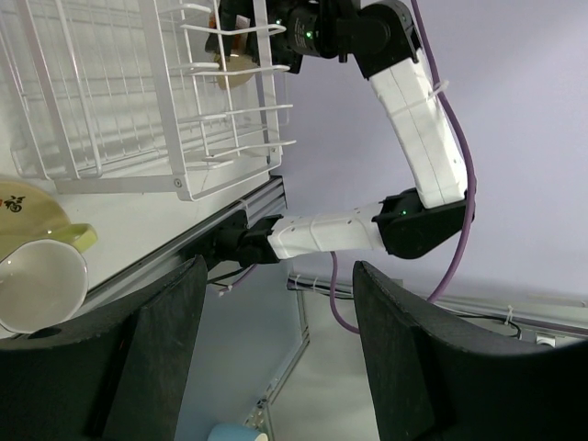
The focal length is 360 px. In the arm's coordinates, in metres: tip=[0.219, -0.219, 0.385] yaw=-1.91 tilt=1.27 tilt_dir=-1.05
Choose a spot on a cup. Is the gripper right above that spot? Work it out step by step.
Cup: pixel (43, 275)
Where the gripper would land: left of the picture
Error right in the picture ≈ 0.082 m
Error up in the picture ≈ -0.054 m
Picture right, in the arm's axes = (cos(yaw), sin(yaw)) = (cos(-1.91), sin(-1.91)) = (-0.333, -0.943)
Picture up, in the arm's axes = (-sin(yaw), cos(yaw)) = (0.943, -0.333)
Move = error right · picture right + error up · picture up = 0.082 · (-0.333, -0.943) + (-0.054) · (0.943, -0.333) = (-0.078, -0.059) m
Goal = tip + move = (0.219, -0.219) + (-0.078, -0.059) = (0.141, -0.278) m
Distance to move = √((-0.078)² + (-0.059)²) = 0.098 m
Lined up (within 0.02 m)? 0.098 ≥ 0.02, so no
